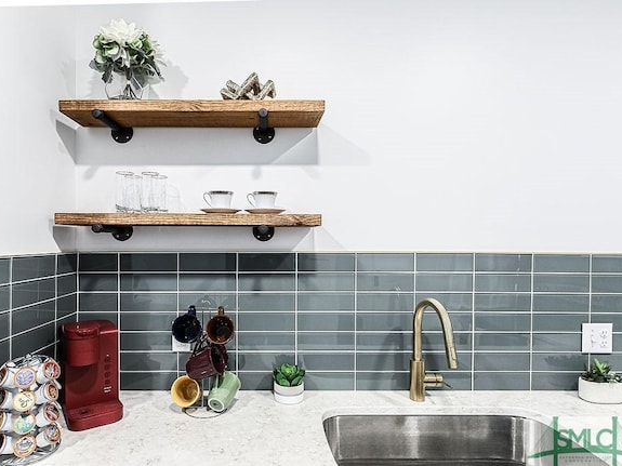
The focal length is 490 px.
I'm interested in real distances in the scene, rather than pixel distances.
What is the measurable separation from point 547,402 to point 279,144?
121cm

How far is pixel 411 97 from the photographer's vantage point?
166cm

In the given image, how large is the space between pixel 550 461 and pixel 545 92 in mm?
1167

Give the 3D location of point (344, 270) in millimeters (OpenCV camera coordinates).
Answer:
(112, 128, 1650)

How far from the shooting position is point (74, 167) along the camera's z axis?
63.5 inches

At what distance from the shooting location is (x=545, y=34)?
1666mm

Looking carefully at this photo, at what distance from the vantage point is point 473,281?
1.67 metres

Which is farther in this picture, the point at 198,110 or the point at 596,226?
the point at 596,226

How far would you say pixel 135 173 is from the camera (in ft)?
5.31

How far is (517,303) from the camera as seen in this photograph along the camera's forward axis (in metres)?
1.68

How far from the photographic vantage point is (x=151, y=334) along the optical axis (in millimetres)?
1625

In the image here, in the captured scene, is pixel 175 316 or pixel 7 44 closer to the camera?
pixel 7 44

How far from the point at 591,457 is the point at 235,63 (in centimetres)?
158

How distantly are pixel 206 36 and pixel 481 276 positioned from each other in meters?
1.23

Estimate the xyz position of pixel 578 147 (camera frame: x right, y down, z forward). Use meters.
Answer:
(0.90, -0.29, 1.68)

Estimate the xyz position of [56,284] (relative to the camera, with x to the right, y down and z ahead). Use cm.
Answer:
(-78, 16, 147)

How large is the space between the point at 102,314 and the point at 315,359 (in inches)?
28.8

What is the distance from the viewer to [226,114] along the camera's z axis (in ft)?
4.83

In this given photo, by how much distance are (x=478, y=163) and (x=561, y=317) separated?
59 cm

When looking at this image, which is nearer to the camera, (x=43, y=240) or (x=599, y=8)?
(x=43, y=240)

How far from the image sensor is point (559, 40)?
1668 mm
